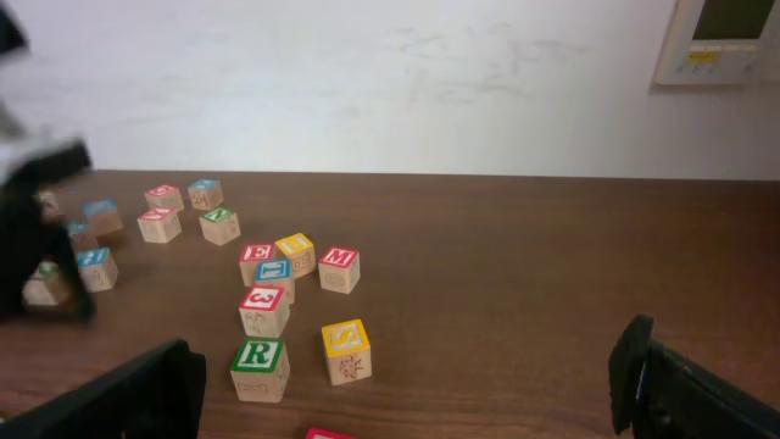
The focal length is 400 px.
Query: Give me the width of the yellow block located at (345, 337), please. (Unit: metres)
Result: Roughly 0.030 m.
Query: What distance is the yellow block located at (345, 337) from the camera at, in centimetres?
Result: Roughly 28.9 cm.
